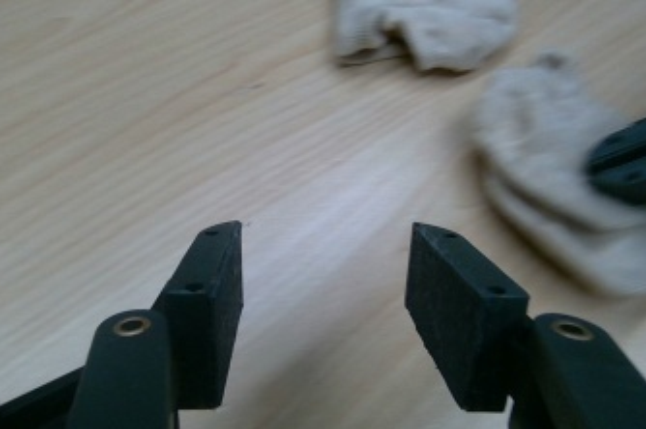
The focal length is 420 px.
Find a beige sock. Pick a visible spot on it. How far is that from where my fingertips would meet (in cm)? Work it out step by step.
Where the fingertips would meet: pixel (322, 260), depth ≈ 11.4 cm
Beige sock: pixel (455, 31), depth ≈ 20.3 cm
Ahead = object depth - fingertip depth = 20.3 - 11.4 = 8.9 cm
Right of the fingertips ≈ 7.3 cm
Down from the fingertips ≈ -10.5 cm
Straight-line distance = sqrt(ahead^2 + right^2 + down^2) = sqrt(8.9^2 + 7.3^2 + (-10.5)^2) = 15.6 cm
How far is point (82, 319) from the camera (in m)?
0.140
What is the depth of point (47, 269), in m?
0.150
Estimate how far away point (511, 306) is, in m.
0.070
